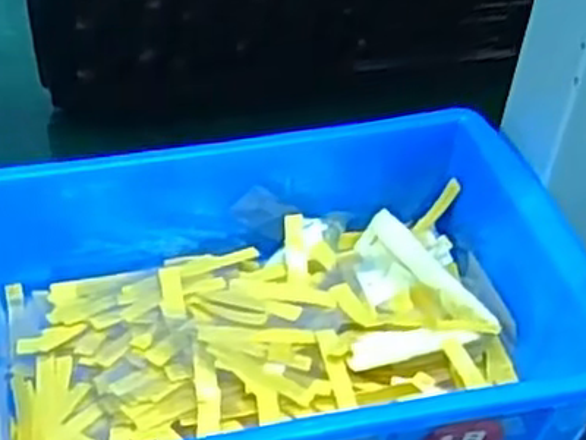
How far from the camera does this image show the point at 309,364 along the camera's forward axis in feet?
1.061

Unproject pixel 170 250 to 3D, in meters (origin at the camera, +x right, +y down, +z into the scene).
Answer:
(-0.048, 0.012, 0.375)

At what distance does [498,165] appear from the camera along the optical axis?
0.348m

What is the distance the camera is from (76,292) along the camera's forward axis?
0.355 meters

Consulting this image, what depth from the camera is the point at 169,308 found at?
1.108ft

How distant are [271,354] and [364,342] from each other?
0.032m

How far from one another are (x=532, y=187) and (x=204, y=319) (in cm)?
12.3

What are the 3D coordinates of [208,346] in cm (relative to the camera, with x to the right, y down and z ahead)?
(-2.8, 4.3, 32.0)

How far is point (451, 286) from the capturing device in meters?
0.345

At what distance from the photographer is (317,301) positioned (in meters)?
0.352

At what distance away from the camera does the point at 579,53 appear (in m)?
0.310

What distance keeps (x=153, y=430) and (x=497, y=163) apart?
0.154 m

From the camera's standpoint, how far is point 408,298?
13.89 inches

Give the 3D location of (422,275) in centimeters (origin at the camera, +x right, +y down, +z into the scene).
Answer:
(4.7, 2.0, 34.9)

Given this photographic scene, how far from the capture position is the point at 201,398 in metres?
0.309

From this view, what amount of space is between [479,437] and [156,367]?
0.350ft

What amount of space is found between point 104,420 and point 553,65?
7.42 inches
